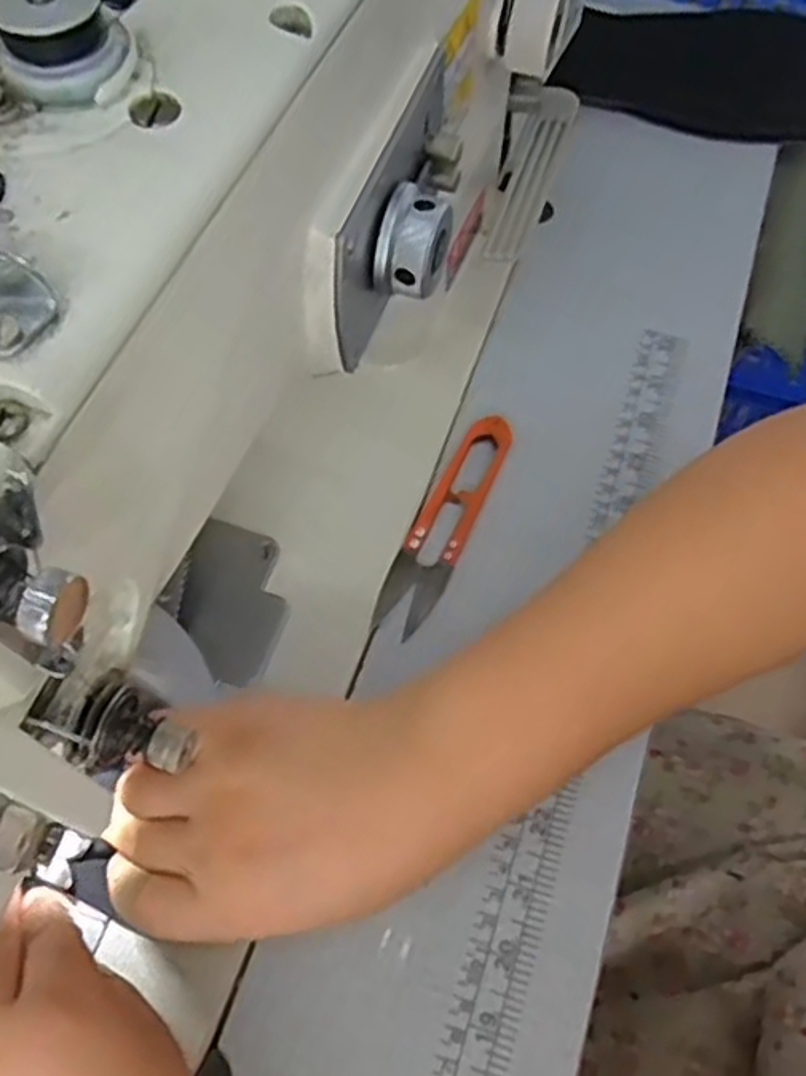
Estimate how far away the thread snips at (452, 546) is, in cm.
41.4
